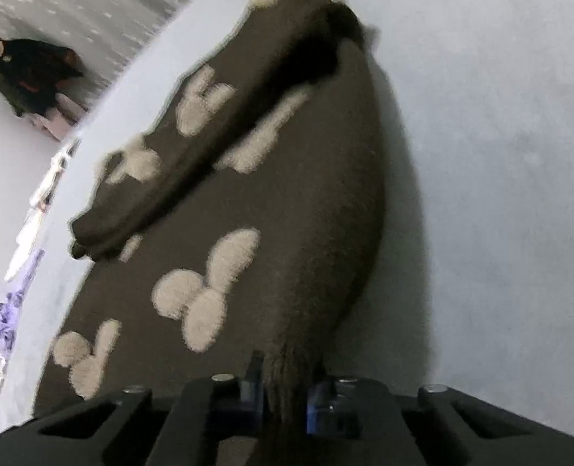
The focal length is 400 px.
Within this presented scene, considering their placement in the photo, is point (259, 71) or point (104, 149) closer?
point (259, 71)

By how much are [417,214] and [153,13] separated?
260.4 centimetres

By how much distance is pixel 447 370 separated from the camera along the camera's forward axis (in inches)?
5.00

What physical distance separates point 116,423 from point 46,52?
9.846ft

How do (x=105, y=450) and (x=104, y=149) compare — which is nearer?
(x=105, y=450)

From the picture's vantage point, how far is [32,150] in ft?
7.833

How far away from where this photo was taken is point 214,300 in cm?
20.3

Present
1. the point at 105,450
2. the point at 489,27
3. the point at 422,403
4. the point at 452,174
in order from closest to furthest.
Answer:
the point at 105,450, the point at 422,403, the point at 452,174, the point at 489,27

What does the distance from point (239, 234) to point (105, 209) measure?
22.9cm

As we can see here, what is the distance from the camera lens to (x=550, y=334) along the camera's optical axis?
4.23 inches

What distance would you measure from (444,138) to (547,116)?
0.053 meters

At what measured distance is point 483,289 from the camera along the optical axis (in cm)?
13.3

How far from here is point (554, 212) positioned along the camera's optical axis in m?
0.126

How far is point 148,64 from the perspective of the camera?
1067mm

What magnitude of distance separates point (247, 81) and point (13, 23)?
9.665 feet

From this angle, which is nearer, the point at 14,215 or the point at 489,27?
the point at 489,27

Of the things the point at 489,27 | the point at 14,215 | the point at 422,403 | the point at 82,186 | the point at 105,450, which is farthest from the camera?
the point at 14,215

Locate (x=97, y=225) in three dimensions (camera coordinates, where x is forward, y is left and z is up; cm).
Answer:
(38.0, 19.1, 1.0)

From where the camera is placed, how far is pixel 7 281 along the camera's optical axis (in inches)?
48.71

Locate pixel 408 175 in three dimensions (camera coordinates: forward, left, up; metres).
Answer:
(0.185, -0.057, 0.028)

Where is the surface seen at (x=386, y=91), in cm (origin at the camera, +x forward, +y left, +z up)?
(23.2, -6.0, 8.7)

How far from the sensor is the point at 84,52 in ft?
7.743

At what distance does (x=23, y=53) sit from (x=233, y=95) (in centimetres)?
277.1
